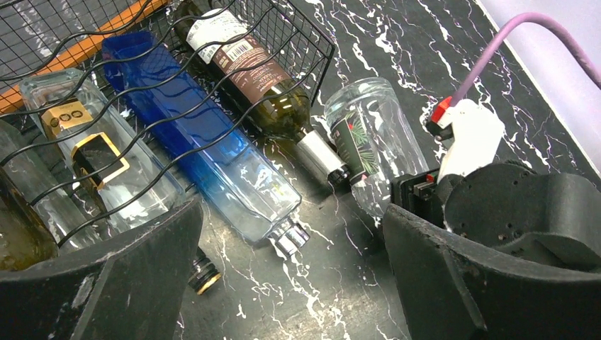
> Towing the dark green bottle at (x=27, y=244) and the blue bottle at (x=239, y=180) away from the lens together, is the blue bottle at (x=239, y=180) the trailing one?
no
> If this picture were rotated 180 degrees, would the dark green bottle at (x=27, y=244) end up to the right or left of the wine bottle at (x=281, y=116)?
right
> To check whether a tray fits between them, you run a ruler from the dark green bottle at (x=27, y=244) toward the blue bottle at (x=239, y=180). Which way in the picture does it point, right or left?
right
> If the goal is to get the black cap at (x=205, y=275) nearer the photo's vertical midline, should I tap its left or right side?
left
